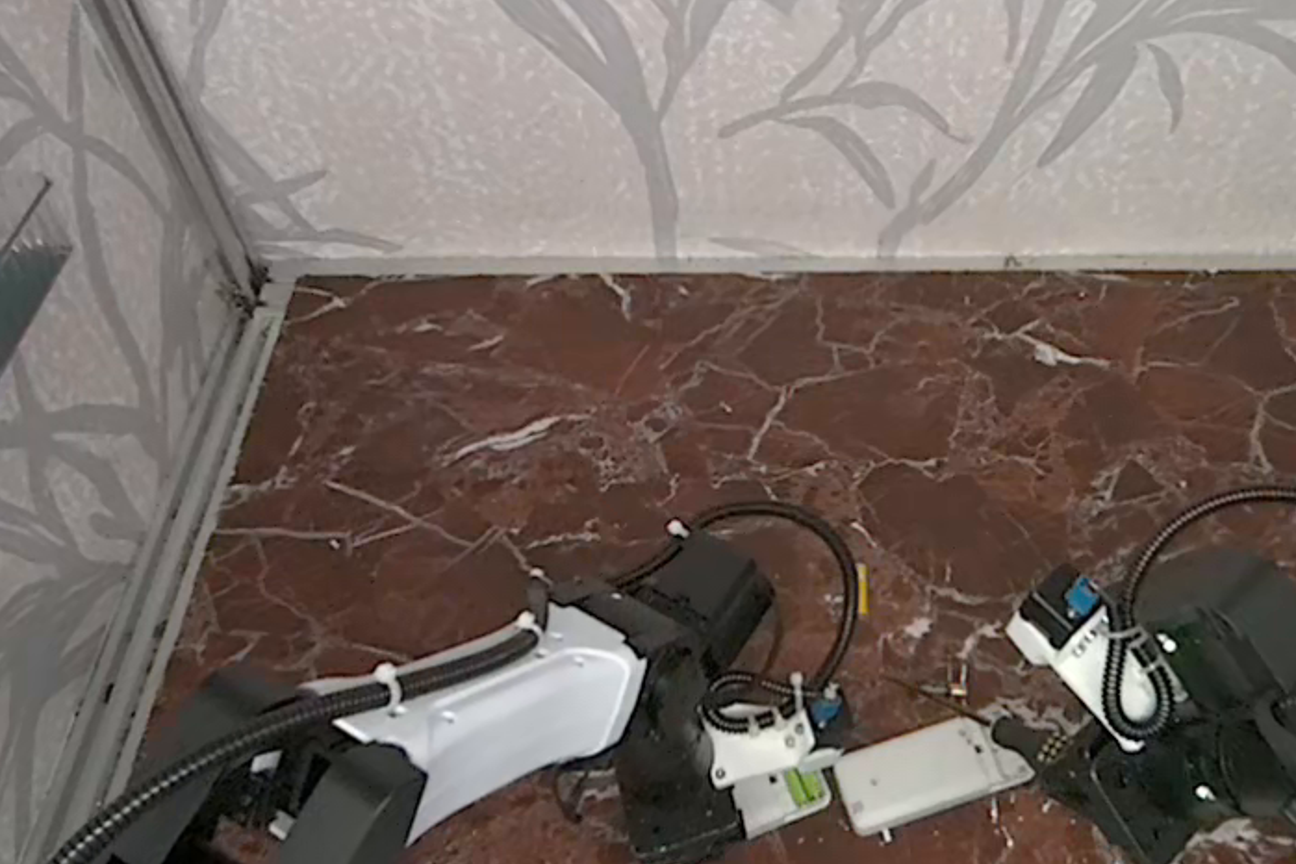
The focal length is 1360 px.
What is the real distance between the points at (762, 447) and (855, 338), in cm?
14.3
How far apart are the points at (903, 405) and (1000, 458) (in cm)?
9.7
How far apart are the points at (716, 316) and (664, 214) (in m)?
0.112
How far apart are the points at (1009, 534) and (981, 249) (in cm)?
32.3
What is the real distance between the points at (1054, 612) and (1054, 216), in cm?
63.5
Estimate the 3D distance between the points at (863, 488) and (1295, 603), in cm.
53.2
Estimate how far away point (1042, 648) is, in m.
0.710
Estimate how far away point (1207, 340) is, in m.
1.207
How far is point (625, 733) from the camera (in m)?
0.665
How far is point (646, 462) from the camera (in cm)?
111.6
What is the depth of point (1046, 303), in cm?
123.4
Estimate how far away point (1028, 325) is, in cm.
121.6
